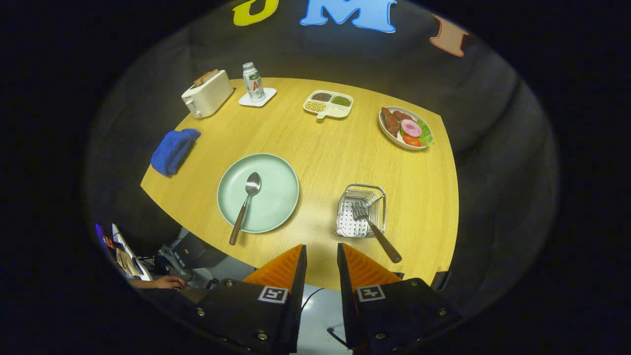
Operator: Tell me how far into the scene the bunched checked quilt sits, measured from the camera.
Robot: not in the image
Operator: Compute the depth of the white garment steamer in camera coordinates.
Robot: not in view
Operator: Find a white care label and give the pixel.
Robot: no white care label in this image
Operator: Give the pixel coordinates of a bottle.
Robot: (253, 82)
Operator: Find a spoon. Give the pixel, then the depth in cm.
Robot: (245, 204), 32.5 centimeters
Operator: Point to a pale green plate, then give the depth in cm.
Robot: (276, 177), 37.9 centimeters
